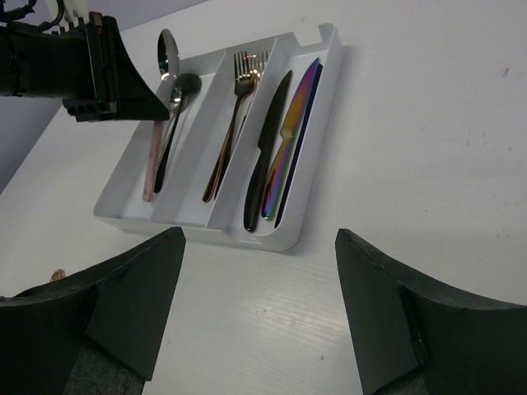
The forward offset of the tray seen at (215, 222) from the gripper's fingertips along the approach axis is 0.097 meters.
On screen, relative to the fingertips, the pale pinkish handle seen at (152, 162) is higher.
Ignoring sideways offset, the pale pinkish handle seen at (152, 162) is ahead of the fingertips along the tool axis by 0.209 meters.
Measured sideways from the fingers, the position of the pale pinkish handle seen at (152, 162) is 0.143 meters left.
